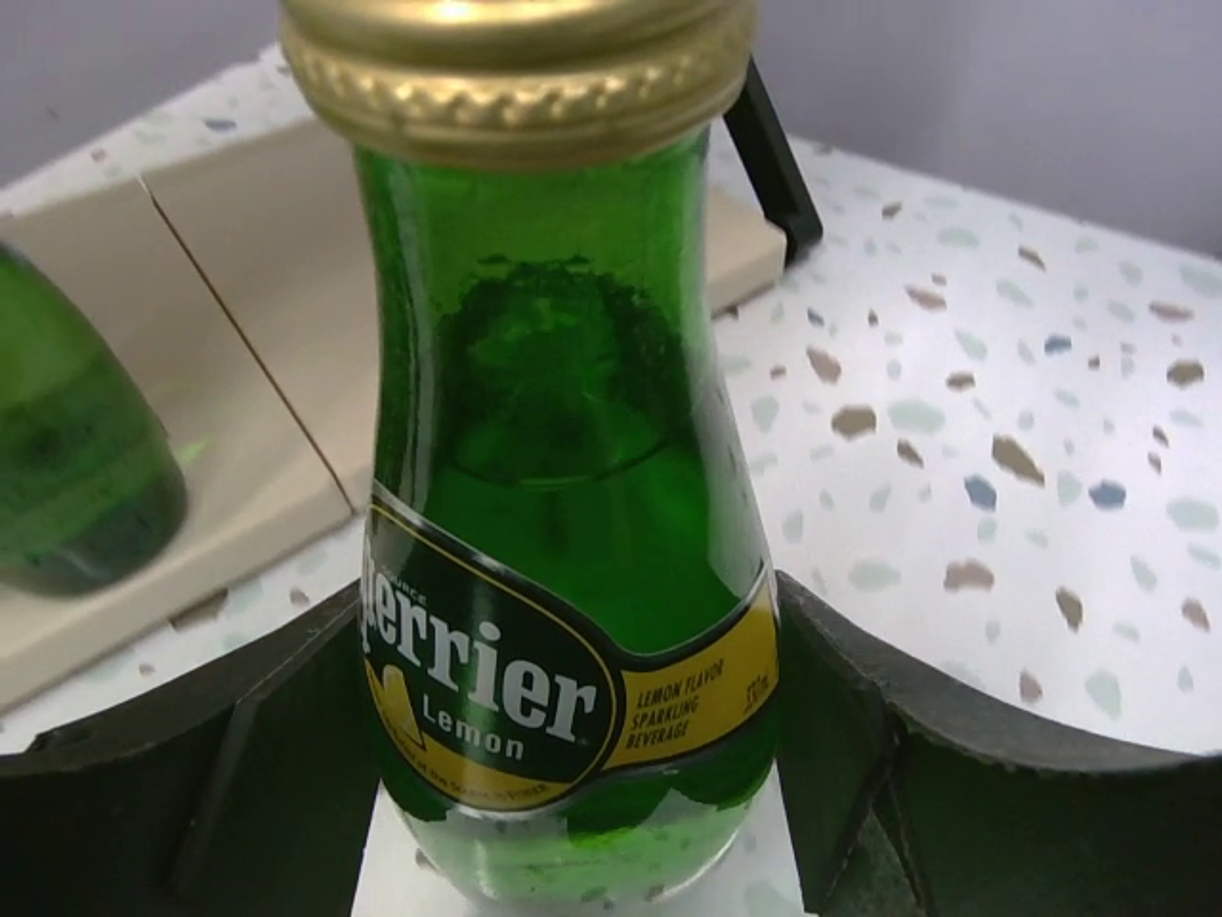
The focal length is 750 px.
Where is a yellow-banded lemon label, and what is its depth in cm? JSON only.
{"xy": [510, 702], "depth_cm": 8.8}
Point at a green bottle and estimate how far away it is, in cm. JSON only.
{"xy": [90, 478], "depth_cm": 21.5}
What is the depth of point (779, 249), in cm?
35.1
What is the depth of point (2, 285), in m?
0.181
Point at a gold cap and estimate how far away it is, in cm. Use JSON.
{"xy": [472, 85], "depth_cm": 5.4}
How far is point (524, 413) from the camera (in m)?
0.074
